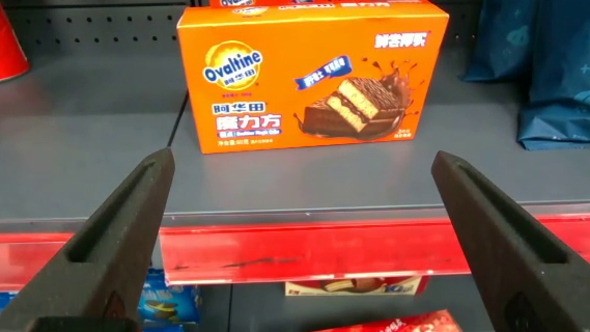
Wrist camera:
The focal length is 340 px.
Of the dark blue bag at pixel (x=563, y=67) and the spot at pixel (x=289, y=221), is the latter farther from the camera? (yes/no) no
Of the spot at pixel (x=520, y=125) and the spot at pixel (x=228, y=51), is the latter farther from the camera? (yes/no) no
Of the spot at pixel (x=223, y=201) and the spot at pixel (x=490, y=154), is the latter farther from the camera? (yes/no) yes
Of the spot at pixel (x=96, y=227) and the orange chocolate wafer box at pixel (x=309, y=73), is the latter farther from the camera? (yes/no) yes
From where this photo was taken, how far away is the spot at pixel (x=437, y=48)? No need to be exact. ~24 cm
How far do you reckon the orange chocolate wafer box at pixel (x=309, y=73) is from the spot at pixel (x=289, y=221)? No need to be exact. ~10 cm
